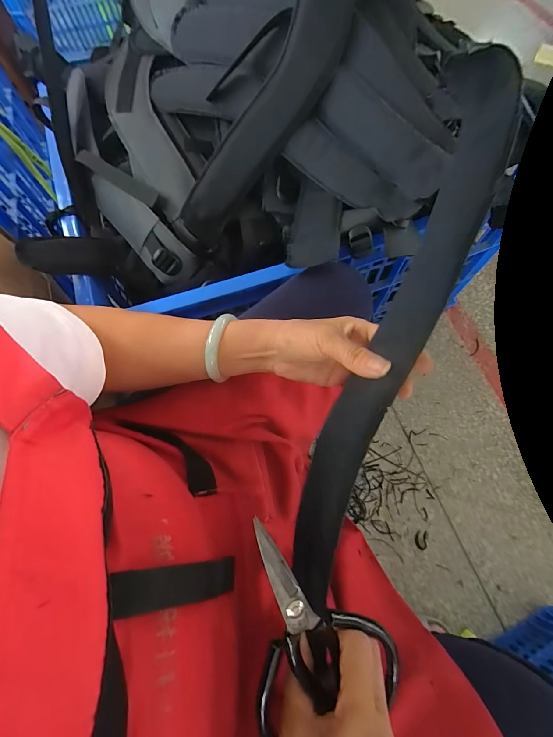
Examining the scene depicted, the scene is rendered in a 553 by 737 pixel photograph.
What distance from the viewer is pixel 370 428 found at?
260 mm

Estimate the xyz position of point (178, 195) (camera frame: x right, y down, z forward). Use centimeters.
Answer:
(-15.4, -27.1, 51.1)

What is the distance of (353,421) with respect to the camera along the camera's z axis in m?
0.273

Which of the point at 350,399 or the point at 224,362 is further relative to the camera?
the point at 224,362

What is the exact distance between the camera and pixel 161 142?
496 mm

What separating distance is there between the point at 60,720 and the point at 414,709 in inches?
10.66

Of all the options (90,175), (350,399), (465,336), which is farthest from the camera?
(465,336)

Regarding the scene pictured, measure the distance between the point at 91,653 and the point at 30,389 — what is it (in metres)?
0.133

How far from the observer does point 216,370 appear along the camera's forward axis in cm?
33.4

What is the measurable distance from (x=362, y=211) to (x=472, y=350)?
64.2 cm

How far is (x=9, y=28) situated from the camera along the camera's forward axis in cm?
109.5

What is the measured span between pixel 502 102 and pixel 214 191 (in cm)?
38.3

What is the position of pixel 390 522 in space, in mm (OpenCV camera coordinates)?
(254, 343, 731)

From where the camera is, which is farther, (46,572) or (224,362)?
(224,362)

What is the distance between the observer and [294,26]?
16.43 inches

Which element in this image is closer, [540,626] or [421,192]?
[421,192]

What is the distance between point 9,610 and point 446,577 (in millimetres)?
796

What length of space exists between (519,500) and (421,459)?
0.226 m

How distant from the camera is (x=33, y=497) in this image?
6.47 inches

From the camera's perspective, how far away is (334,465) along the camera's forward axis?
0.269 m

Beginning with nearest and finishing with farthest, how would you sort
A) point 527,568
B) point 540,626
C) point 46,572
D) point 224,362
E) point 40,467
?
1. point 46,572
2. point 40,467
3. point 224,362
4. point 540,626
5. point 527,568

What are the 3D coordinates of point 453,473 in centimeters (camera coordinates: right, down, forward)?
(40.8, 24.3, 75.4)

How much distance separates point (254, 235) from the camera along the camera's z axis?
0.516m
